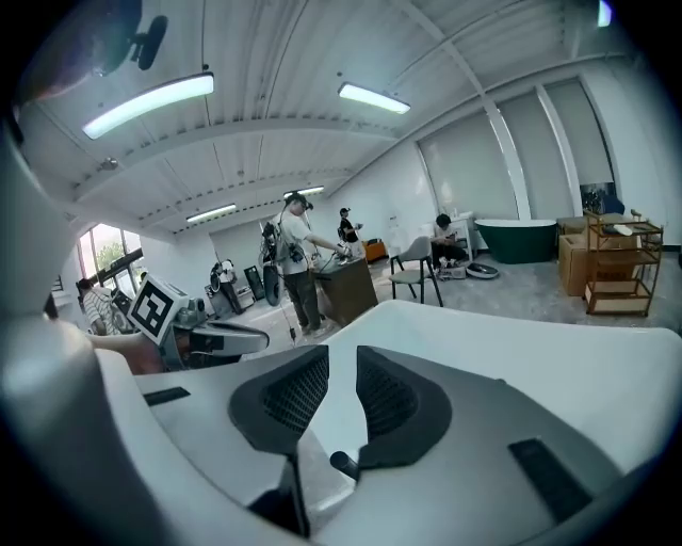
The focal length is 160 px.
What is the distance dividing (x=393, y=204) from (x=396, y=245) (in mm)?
1079

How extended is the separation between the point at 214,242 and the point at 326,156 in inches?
160.43

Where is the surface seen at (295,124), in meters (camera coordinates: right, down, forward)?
(-0.643, -2.031, 1.799)

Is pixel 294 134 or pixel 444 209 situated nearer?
pixel 294 134

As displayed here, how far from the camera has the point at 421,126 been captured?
2.348 metres

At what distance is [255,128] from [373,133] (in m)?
2.093

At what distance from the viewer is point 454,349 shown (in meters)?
0.632

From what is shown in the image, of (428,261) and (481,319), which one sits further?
(428,261)

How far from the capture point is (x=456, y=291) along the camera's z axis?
176.3 centimetres

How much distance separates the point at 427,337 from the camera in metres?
0.759

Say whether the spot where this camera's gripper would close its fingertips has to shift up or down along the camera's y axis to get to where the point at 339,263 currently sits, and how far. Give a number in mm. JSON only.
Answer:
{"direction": "up", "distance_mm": 92}

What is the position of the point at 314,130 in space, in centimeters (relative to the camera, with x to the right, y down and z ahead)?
(-39.5, -206.4, 199.1)

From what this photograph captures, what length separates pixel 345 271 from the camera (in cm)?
158.8

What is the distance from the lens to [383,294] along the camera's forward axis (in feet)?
8.052

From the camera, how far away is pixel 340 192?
212.61 inches

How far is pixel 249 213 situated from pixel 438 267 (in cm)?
529.4

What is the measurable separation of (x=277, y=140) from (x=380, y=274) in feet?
10.580

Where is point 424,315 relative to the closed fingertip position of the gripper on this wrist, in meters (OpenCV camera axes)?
(0.446, 0.198, 0.669)

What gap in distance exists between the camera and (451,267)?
2.182 m

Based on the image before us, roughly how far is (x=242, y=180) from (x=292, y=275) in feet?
9.560

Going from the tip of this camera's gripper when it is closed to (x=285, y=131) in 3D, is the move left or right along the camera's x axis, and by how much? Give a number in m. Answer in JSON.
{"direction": "left", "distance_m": 0.774}

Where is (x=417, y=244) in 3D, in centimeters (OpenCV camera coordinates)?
(88.2, -26.4, 176.0)

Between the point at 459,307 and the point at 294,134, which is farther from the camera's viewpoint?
the point at 294,134

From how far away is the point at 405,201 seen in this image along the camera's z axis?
3.576 metres

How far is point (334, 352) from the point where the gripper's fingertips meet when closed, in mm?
764

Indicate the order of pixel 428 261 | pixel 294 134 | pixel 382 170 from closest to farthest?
1. pixel 428 261
2. pixel 294 134
3. pixel 382 170

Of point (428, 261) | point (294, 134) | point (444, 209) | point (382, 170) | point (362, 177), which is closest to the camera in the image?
point (428, 261)
